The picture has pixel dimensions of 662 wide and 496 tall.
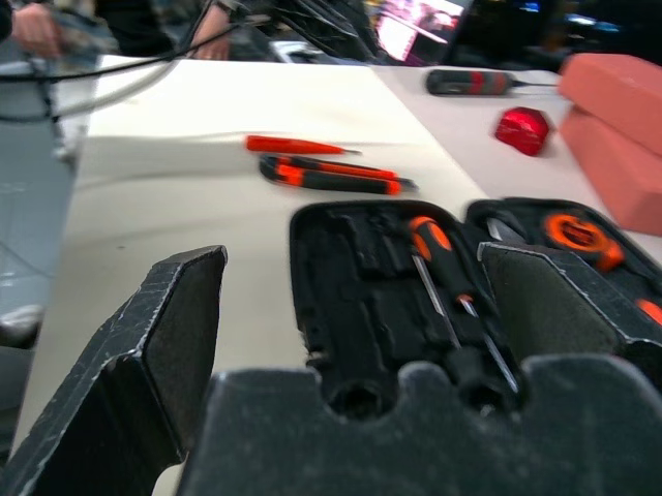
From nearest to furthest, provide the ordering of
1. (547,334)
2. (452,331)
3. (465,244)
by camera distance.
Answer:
(547,334) < (452,331) < (465,244)

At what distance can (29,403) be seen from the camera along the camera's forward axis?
20.7cm

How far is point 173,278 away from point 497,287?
0.07 m

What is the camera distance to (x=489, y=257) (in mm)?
99

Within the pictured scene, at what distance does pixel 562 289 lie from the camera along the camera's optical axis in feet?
0.23

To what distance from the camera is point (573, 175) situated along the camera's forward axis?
47.0 cm

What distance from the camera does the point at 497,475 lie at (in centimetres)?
4.1

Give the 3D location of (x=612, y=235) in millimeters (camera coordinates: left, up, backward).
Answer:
(-236, 8, -340)

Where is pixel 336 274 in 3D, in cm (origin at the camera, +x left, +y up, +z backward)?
(-0.6, -2.0, -28.6)

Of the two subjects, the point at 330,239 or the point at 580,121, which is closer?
the point at 330,239

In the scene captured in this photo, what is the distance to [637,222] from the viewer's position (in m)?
0.39

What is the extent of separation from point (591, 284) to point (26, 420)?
247 mm

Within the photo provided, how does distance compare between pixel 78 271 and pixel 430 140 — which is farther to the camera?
pixel 430 140

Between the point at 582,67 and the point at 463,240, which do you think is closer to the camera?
the point at 463,240

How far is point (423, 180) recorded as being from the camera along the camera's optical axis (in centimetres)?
41.7

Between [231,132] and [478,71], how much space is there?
388mm

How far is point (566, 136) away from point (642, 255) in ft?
0.82

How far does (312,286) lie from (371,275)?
0.04 m

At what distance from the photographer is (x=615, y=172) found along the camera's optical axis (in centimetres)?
41.4

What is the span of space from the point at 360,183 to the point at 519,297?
301mm

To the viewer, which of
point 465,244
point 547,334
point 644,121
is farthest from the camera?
point 644,121

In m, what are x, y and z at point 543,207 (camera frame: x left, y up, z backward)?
(-0.187, 0.033, -0.358)

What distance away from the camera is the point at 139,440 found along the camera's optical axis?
0.203ft
